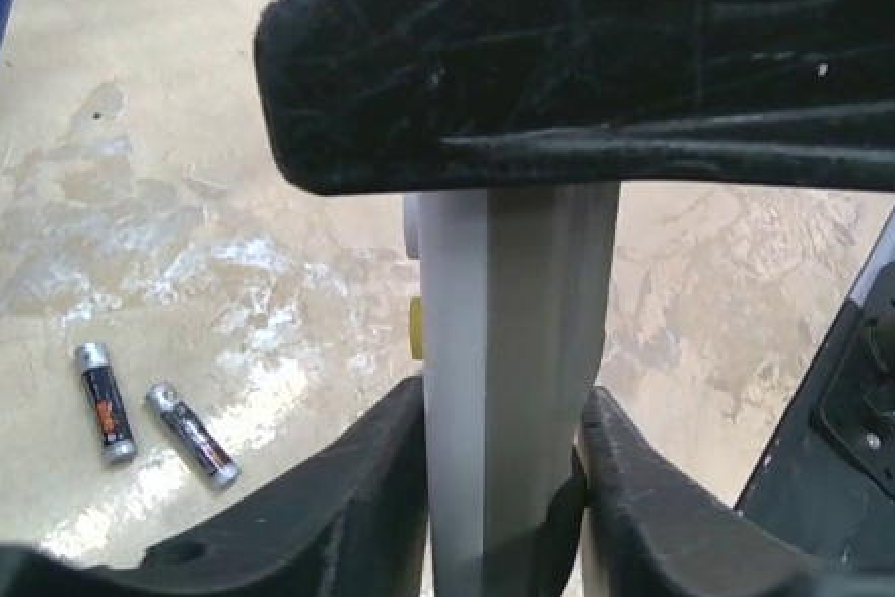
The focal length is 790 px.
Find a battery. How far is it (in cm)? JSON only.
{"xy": [177, 415], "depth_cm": 27.5}
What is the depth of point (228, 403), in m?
0.296
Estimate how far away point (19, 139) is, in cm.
30.5
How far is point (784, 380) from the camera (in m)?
0.473
